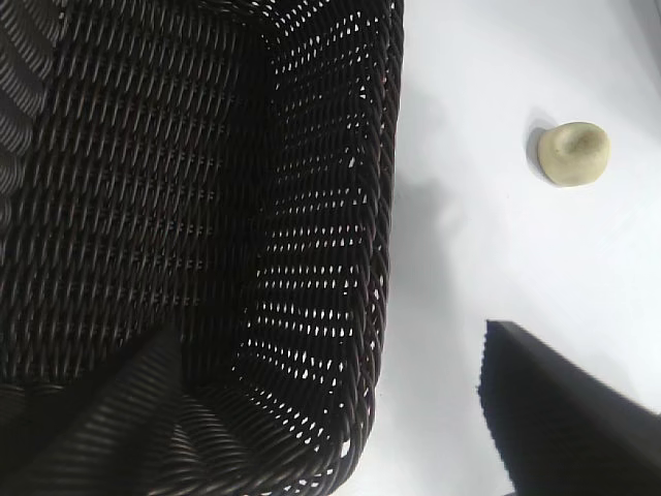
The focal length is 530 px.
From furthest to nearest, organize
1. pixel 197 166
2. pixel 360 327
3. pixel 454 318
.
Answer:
pixel 454 318 > pixel 197 166 > pixel 360 327

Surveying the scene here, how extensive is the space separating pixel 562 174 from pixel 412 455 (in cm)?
28.8

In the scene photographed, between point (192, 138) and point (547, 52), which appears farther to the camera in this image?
point (547, 52)

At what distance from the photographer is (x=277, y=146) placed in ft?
1.184

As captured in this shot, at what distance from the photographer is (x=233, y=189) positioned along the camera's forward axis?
345 mm

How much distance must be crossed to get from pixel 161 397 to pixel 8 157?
24.3 cm

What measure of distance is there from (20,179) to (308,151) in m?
0.160

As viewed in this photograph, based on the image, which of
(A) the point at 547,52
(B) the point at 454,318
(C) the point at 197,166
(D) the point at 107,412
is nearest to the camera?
(D) the point at 107,412

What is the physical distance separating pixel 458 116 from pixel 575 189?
163mm

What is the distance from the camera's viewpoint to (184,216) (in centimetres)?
32.8

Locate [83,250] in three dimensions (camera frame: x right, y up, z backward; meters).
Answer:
(-0.141, -0.009, -0.299)

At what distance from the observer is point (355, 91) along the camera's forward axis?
30.3 cm

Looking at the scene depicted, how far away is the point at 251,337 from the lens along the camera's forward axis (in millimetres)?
332

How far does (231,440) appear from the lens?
0.241 m

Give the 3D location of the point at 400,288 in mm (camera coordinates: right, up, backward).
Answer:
(50, -43, -419)

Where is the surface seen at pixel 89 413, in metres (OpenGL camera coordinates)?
(-0.037, -0.027, -0.081)

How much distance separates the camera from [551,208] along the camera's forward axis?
52.4cm

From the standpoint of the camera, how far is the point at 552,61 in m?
0.564

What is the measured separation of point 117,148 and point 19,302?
0.329 ft

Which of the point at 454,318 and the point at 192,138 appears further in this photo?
the point at 454,318

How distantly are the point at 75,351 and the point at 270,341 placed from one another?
0.104 meters

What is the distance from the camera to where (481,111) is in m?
0.500

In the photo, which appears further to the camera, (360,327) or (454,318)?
(454,318)
